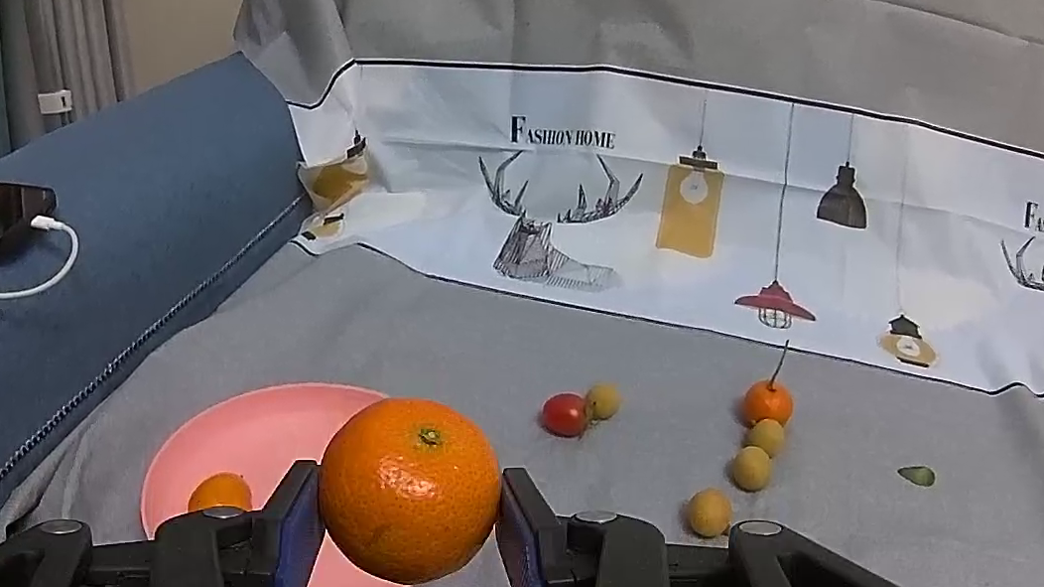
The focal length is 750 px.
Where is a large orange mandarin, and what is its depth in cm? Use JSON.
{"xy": [408, 488], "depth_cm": 12.2}
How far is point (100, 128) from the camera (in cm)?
61.0
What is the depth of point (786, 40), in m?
0.66
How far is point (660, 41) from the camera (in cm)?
69.9
